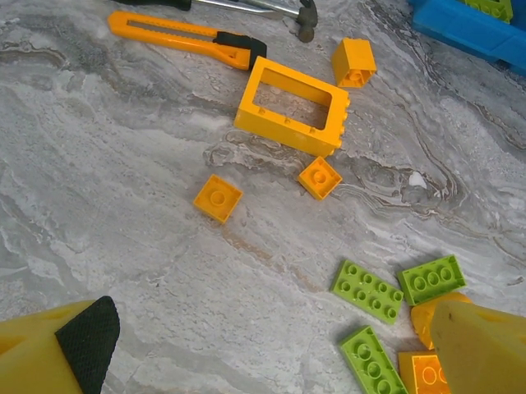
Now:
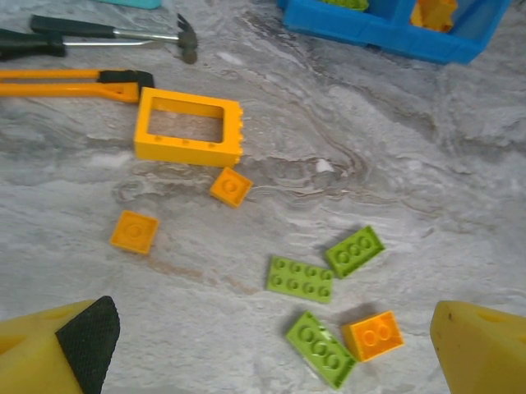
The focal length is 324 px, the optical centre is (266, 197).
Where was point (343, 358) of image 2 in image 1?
[394, 386]
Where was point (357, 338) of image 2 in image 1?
[415, 371]
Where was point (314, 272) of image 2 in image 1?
[384, 289]
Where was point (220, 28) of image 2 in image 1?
[341, 11]
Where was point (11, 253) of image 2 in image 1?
[103, 188]
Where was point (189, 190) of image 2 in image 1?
[276, 170]
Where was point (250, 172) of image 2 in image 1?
[340, 167]
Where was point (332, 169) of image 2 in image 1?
[425, 185]
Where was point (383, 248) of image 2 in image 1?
[463, 284]
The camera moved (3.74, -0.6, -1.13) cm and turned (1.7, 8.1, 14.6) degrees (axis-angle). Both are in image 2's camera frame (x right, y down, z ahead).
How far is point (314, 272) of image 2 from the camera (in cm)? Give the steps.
Match in image 1: (384, 289)
Lens distortion: small
With the camera's turn undone = (384, 289) rotated by (-1.7, -8.1, -14.6) degrees = (355, 269)
Disparity in x = 355 - 314 = 41 px
Pixels from centre = 355 - 266 = 89 px
Depth = (focal length * move right - pixels from centre * move ahead) / disparity = (324 * 3.74 - 89 * (-1.13)) / 41 = (1211.76 - (-100.57)) / 41 = 1312.33 / 41 = 32.0 cm
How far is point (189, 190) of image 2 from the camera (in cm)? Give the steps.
Match in image 1: (276, 170)
Lens distortion: small
With the camera's turn undone = (276, 170) rotated by (-1.7, -8.1, -14.6) degrees = (225, 184)
Disparity in x = 225 - 189 = 36 px
Pixels from centre = 225 - 266 = -41 px
Depth = (focal length * move right - pixels from centre * move ahead) / disparity = (324 * 3.74 - (-41) * (-1.13)) / 36 = (1211.76 - 46.33) / 36 = 1165.43 / 36 = 32.4 cm
